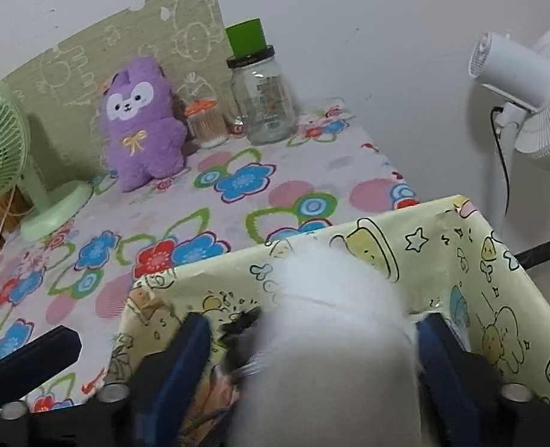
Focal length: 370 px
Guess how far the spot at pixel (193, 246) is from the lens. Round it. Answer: Around 40 cm.
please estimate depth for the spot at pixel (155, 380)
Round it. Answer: Around 8 cm.
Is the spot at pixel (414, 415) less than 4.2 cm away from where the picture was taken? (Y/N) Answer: N.
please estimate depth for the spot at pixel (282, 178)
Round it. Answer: Around 46 cm.
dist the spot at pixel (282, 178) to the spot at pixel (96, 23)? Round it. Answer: Around 47 cm.
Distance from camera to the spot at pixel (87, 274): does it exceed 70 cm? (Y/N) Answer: N.
